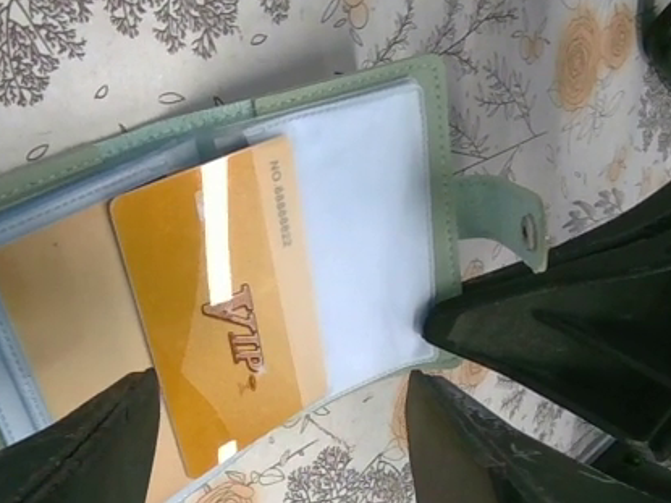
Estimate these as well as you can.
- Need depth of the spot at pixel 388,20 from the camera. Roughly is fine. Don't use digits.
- Nine inches
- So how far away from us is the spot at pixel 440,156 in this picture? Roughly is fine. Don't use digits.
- Eight inches
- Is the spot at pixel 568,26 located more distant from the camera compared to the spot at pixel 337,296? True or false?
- True
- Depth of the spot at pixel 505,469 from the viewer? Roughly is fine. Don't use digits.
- Four inches
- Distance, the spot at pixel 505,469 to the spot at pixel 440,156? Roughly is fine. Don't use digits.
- Five inches
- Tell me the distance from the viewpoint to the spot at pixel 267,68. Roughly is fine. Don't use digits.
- Eight inches
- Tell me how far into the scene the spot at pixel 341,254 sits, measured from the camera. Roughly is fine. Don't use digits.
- Eight inches
